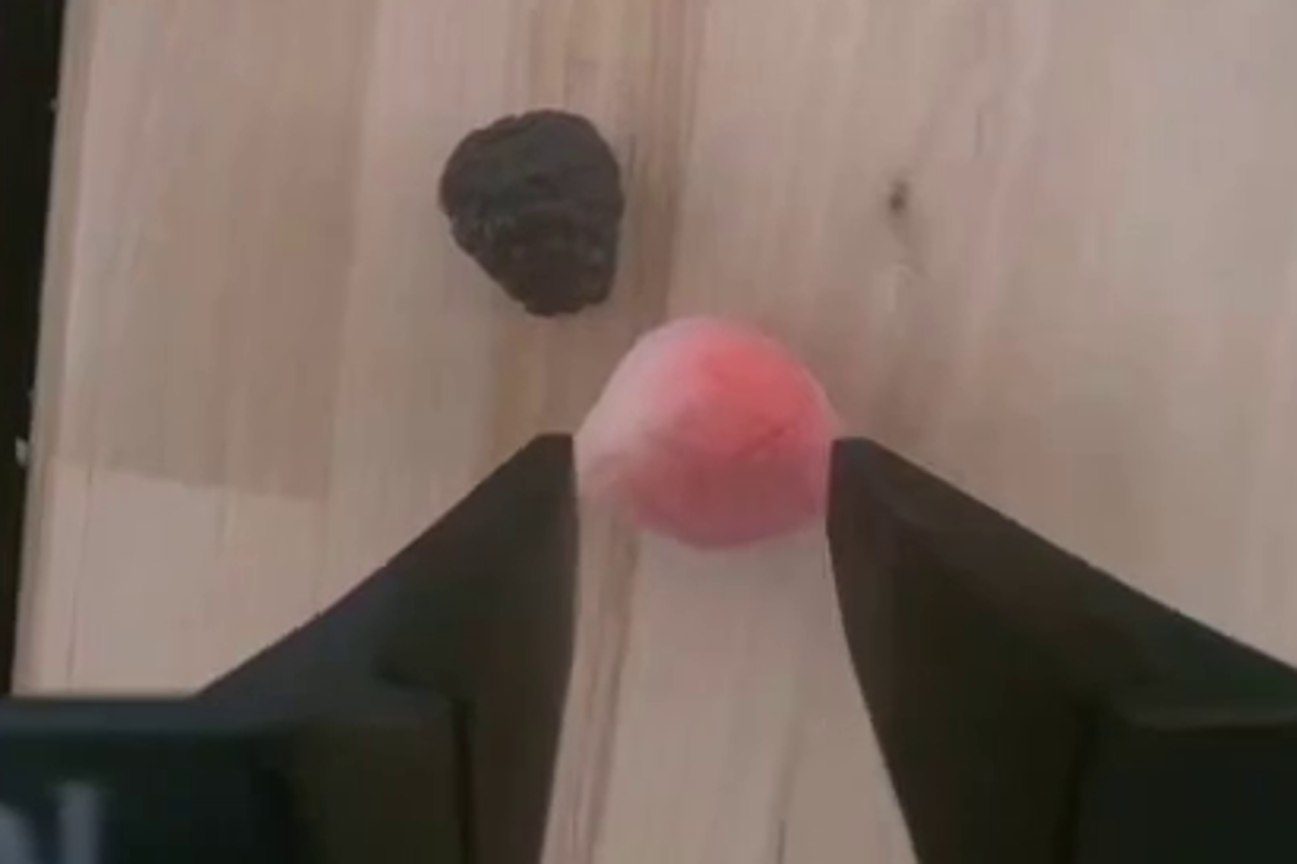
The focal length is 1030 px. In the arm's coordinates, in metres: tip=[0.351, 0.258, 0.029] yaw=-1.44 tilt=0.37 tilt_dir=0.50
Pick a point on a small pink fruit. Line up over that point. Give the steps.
Small pink fruit: pixel (700, 428)
Spot straight below the gripper: (724, 473)
Gap right in the picture ≈ -0.002 m
Gap up in the picture ≈ 0.005 m
Picture right, in the arm's axes = (cos(yaw), sin(yaw)) = (cos(-1.44), sin(-1.44)) = (0.130, -0.991)
Picture up, in the arm's axes = (-sin(yaw), cos(yaw)) = (0.991, 0.130)
Move = gap right · picture right + gap up · picture up = -0.002 · (0.130, -0.991) + 0.005 · (0.991, 0.130) = (0.005, 0.003) m
New position = tip + move = (0.351, 0.258) + (0.005, 0.003) = (0.356, 0.261) m
Distance to move = √(0.005² + 0.003²) = 0.006 m
Lined up before moving (within 0.02 m)? 0.006 < 0.02, so yes
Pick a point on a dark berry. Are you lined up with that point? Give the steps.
Dark berry: pixel (533, 207)
Spot straight below the gripper: (724, 473)
Gap right in the picture ≈ -0.023 m
Gap up in the picture ≈ 0.031 m
Picture right, in the arm's axes = (cos(yaw), sin(yaw)) = (cos(-1.44), sin(-1.44)) = (0.130, -0.991)
Picture up, in the arm's axes = (-sin(yaw), cos(yaw)) = (0.991, 0.130)
Move = gap right · picture right + gap up · picture up = -0.023 · (0.130, -0.991) + 0.031 · (0.991, 0.130) = (0.028, 0.027) m
New position = tip + move = (0.351, 0.258) + (0.028, 0.027) = (0.379, 0.285) m
Distance to move = √(0.028² + 0.027²) = 0.039 m
Lined up (within 0.02 m)? 0.039 ≥ 0.02, so no
